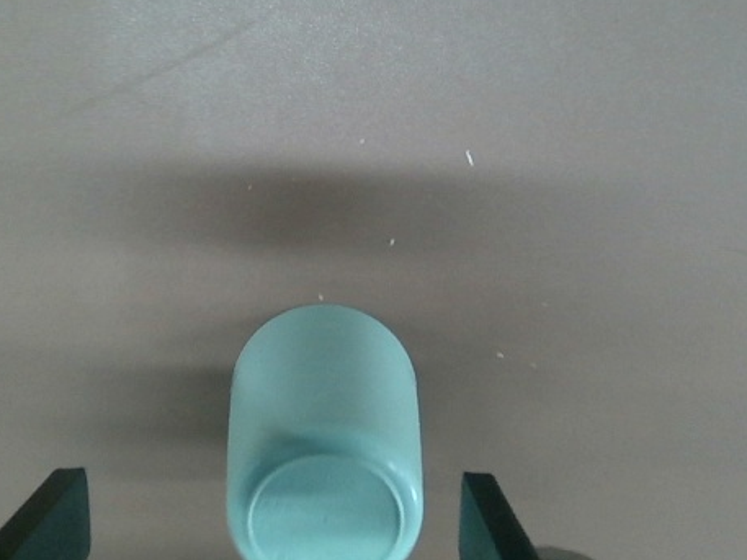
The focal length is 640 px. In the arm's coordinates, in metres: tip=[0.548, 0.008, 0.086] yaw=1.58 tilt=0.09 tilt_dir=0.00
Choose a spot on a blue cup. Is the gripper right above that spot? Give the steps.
Blue cup: pixel (324, 423)
Spot straight below the gripper: (282, 479)
Error right in the image ~ 0.011 m
Error up in the image ~ 0.012 m
Image right, in the arm's axes = (cos(yaw), sin(yaw)) = (cos(1.58), sin(1.58)) = (-0.009, 1.000)
Image up, in the arm's axes = (-sin(yaw), cos(yaw)) = (-1.000, -0.009)
Move = error right * image right + error up * image up = 0.011 * (-0.009, 1.000) + 0.012 * (-1.000, -0.009) = (-0.012, 0.011) m
New position = tip + move = (0.548, 0.008) + (-0.012, 0.011) = (0.536, 0.019) m
Length of the move = sqrt((-0.012)**2 + 0.011**2) = 0.016 m
Lined up (within 0.02 m)? 0.016 < 0.02, so yes
